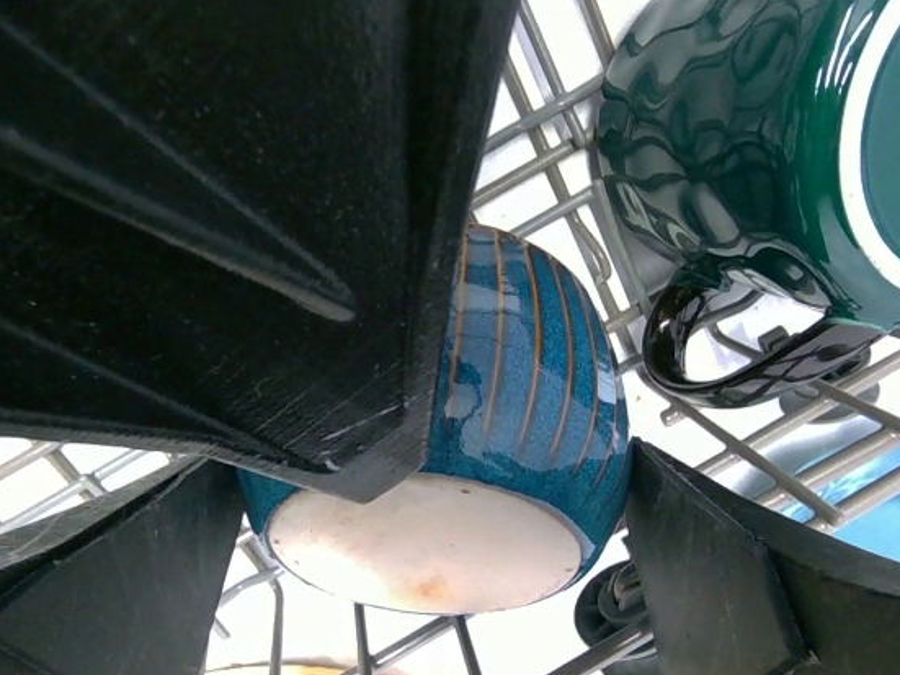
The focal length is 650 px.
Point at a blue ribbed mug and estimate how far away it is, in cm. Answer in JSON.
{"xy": [510, 510], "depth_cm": 11.4}
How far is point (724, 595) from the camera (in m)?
0.090
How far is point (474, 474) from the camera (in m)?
0.108
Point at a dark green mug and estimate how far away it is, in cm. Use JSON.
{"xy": [781, 121], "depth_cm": 11.6}
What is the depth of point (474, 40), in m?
0.044
